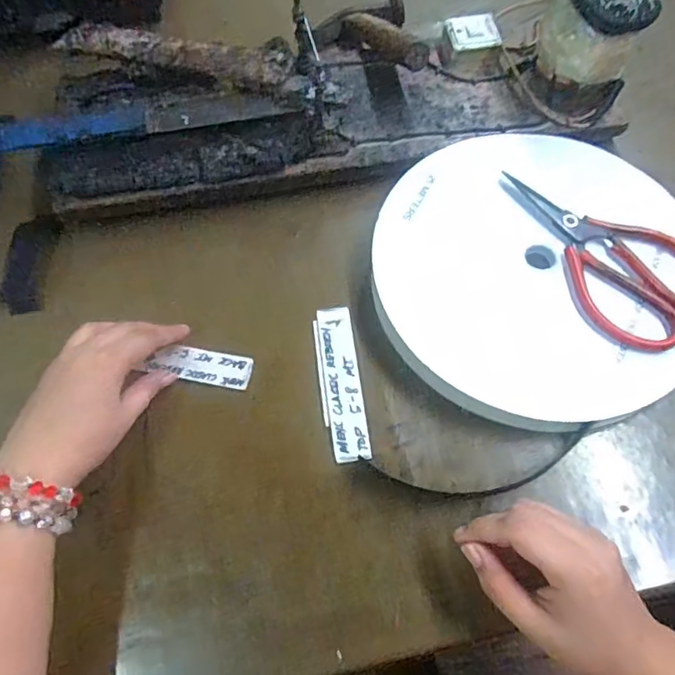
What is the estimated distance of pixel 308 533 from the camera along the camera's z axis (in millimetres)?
360

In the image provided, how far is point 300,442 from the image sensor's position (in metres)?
0.384

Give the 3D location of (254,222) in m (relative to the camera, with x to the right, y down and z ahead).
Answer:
(-0.071, -0.098, 0.451)

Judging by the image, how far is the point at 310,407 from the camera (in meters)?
0.392

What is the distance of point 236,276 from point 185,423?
12.6cm

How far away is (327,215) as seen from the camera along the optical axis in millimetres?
451

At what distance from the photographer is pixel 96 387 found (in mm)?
340

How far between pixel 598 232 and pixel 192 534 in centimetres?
37.1

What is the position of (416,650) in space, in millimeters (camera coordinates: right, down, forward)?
(48, 191, 331)

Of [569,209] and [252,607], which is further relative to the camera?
[569,209]

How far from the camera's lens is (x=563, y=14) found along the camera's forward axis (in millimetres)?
424

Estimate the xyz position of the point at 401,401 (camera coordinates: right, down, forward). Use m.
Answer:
(0.047, 0.047, 0.392)

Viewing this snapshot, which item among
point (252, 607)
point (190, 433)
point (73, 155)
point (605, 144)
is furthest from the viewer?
point (605, 144)

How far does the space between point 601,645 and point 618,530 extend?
0.099m

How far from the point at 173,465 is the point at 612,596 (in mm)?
282

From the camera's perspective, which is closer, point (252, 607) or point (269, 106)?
point (252, 607)

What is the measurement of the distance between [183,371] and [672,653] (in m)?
0.348

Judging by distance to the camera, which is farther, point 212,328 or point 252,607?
point 212,328

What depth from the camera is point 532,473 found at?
0.364 metres

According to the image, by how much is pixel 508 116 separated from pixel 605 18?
101 mm

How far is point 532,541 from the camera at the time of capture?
288mm

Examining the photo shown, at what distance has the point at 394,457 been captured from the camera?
14.77 inches

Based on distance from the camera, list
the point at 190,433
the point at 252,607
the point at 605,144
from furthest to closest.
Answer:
the point at 605,144 → the point at 190,433 → the point at 252,607
